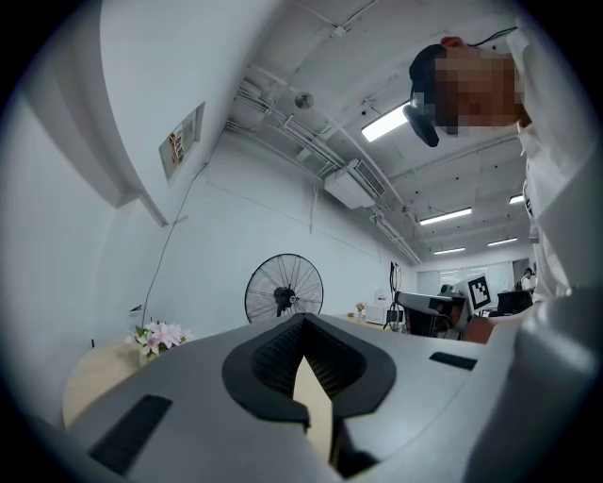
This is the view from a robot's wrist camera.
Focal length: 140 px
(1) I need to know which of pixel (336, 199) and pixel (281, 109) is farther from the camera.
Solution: pixel (336, 199)
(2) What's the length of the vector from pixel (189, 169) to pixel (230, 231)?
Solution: 0.81 m
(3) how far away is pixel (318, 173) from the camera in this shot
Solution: 2.50 m
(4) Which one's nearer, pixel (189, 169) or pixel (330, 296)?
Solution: pixel (189, 169)
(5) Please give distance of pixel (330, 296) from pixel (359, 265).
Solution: 1.12 m
